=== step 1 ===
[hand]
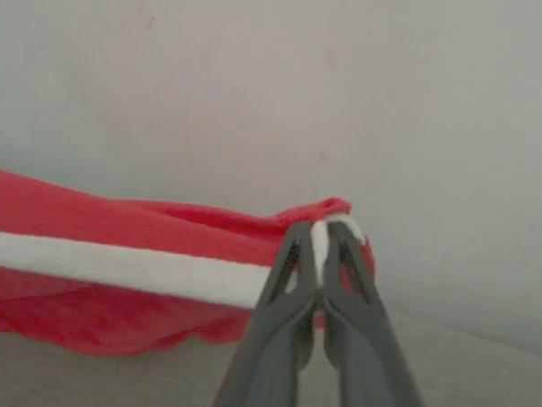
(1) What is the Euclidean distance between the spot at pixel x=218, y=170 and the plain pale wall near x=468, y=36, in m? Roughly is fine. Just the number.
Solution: 0.23
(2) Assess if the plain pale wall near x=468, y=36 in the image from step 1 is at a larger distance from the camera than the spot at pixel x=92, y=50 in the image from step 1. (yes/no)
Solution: no
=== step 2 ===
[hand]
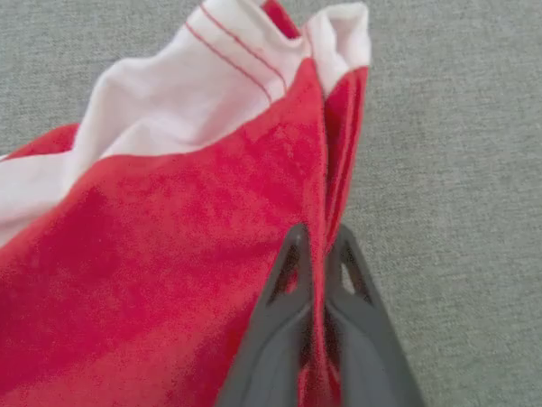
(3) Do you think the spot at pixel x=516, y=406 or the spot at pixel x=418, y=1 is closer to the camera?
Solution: spot at pixel x=516, y=406
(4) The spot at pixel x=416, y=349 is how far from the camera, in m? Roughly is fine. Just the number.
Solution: 0.14
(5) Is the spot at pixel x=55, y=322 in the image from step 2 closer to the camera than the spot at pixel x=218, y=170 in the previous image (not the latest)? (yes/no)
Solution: yes
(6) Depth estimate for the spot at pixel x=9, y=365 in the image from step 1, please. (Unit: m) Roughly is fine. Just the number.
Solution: 0.28
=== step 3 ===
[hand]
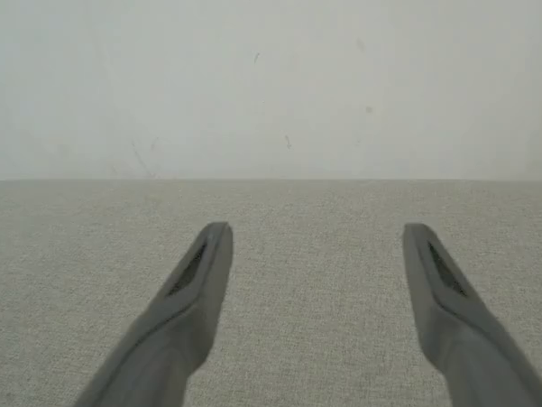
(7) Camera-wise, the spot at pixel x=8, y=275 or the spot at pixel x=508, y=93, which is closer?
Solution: spot at pixel x=8, y=275
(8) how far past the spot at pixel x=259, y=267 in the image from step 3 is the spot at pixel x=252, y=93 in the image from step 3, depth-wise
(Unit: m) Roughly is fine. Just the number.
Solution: 0.29
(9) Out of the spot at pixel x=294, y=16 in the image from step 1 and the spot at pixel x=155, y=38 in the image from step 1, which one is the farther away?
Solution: spot at pixel x=155, y=38 in the image from step 1
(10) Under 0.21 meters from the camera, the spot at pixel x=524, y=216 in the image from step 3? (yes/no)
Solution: no
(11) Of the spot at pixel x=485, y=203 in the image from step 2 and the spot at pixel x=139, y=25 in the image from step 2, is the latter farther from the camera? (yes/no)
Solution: yes
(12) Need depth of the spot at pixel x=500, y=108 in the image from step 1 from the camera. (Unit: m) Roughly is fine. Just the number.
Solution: 0.28
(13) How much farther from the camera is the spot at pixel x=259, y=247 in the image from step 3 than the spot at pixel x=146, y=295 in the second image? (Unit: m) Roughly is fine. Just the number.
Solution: 0.25
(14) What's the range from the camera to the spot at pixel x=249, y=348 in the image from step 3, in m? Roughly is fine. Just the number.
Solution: 0.28
